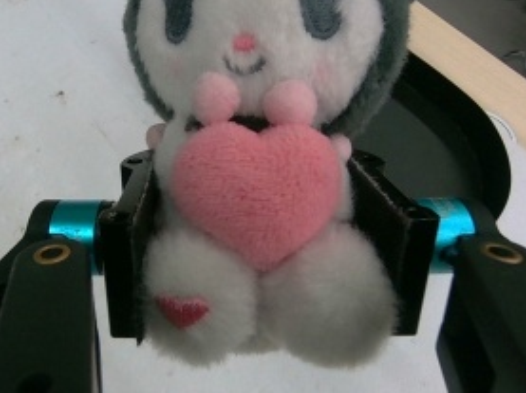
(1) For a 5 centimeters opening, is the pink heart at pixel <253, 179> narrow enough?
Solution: yes
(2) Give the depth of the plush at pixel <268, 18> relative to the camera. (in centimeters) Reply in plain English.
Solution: The distance from the camera to the plush at pixel <268, 18> is 7.6 centimeters.
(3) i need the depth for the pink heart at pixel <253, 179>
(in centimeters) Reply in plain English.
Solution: The depth of the pink heart at pixel <253, 179> is 7.4 centimeters.
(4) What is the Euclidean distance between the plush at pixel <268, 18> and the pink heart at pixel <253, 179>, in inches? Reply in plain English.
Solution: The actual distance between the plush at pixel <268, 18> and the pink heart at pixel <253, 179> is close to 1.2 inches.
